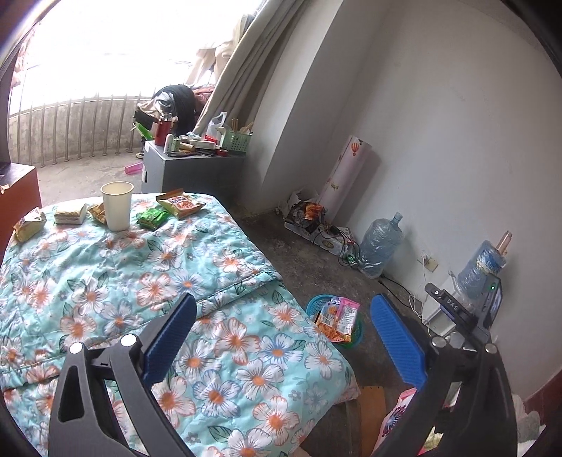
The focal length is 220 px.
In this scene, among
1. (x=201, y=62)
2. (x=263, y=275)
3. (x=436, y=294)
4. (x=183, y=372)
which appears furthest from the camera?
(x=201, y=62)

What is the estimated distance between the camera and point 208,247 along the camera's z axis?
418 mm

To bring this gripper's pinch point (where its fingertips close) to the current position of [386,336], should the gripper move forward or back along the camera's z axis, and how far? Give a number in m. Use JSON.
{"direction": "back", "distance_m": 0.044}

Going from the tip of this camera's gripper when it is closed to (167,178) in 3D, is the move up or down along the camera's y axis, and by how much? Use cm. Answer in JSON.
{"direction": "up", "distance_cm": 32.9}

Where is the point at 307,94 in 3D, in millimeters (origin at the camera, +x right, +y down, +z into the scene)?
(162, -893, 1139)

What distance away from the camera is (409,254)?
4.855 ft

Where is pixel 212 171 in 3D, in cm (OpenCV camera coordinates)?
(-39.3, -37.7, 116.1)

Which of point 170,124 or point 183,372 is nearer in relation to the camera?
point 183,372

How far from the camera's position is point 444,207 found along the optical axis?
48.85 inches

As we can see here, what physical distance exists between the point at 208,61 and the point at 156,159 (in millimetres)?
1423

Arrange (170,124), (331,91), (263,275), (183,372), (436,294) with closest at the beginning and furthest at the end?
1. (183,372)
2. (436,294)
3. (263,275)
4. (170,124)
5. (331,91)

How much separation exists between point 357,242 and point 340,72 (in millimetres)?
1329

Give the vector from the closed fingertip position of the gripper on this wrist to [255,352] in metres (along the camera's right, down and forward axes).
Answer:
(-0.039, 0.139, 0.161)

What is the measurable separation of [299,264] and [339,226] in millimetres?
670

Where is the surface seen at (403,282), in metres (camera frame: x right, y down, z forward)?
(0.994, 0.371, 1.543)

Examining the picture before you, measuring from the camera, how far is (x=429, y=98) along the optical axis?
1.07 metres

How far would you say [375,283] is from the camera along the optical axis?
1441 mm

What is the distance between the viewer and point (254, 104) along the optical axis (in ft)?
4.27

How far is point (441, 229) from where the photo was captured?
1.29 metres

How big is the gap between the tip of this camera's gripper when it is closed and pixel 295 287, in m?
1.02

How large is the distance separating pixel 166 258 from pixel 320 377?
12.97 inches

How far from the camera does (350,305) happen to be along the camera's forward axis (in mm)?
783

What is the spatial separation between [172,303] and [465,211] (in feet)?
5.73

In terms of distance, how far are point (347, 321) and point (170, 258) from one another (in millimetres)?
637

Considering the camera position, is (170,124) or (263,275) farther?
(170,124)

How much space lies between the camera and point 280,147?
4.322 feet
